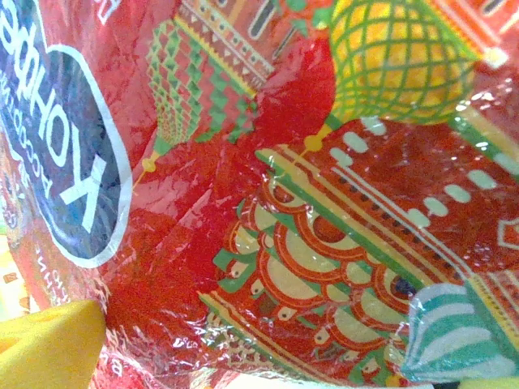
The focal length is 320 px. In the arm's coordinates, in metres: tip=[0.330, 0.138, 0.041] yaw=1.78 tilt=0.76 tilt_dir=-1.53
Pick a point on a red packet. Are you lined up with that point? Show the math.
Red packet: at (268, 203)
Where the gripper would land, going straight down: (260, 315)
Gap right in the picture ≈ 0.011 m
Gap up in the picture ≈ 0.041 m
Picture right, in the arm's axes = (cos(yaw), sin(yaw)) = (cos(1.78), sin(1.78)) = (-0.208, 0.978)
Picture up, in the arm's axes = (-sin(yaw), cos(yaw)) = (-0.978, -0.208)
Move = gap right * picture right + gap up * picture up = 0.011 * (-0.208, 0.978) + 0.041 * (-0.978, -0.208) = (-0.042, 0.002) m
New position = tip + move = (0.330, 0.138) + (-0.042, 0.002) = (0.288, 0.140) m
Length of the move = sqrt((-0.042)^2 + 0.002^2) = 0.042 m
Lined up (within 0.02 m)? 0.042 >= 0.02, so no
